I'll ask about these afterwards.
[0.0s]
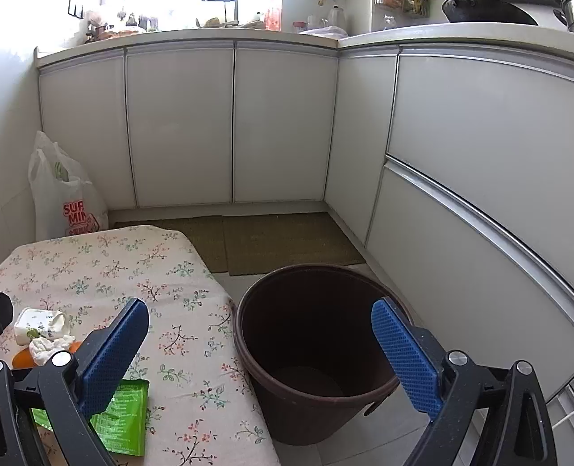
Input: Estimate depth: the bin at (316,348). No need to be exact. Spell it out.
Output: Fifty-five centimetres
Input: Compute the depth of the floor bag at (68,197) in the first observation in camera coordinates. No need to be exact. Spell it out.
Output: Seventy-two centimetres
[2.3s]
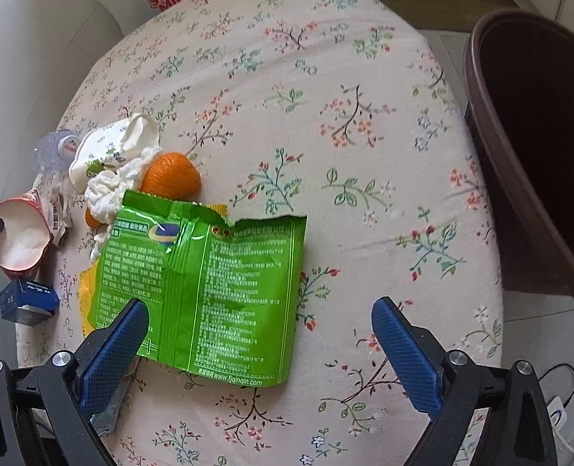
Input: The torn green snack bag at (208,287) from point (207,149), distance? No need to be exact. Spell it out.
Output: Eleven centimetres
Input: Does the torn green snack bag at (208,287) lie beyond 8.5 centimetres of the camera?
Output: Yes
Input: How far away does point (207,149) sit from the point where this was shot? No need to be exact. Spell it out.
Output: Twenty-one centimetres
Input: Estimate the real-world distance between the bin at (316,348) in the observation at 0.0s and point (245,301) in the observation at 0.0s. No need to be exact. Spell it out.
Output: Twenty-six centimetres
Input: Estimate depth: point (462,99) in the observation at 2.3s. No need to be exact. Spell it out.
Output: Forty centimetres
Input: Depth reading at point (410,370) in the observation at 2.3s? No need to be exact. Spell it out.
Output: Eight centimetres
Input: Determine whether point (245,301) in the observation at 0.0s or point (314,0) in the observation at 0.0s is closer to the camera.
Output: Point (245,301) in the observation at 0.0s
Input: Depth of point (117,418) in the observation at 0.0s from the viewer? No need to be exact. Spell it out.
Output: Twenty centimetres
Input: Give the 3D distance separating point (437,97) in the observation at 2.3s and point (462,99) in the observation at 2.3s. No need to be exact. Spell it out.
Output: Thirty-six centimetres
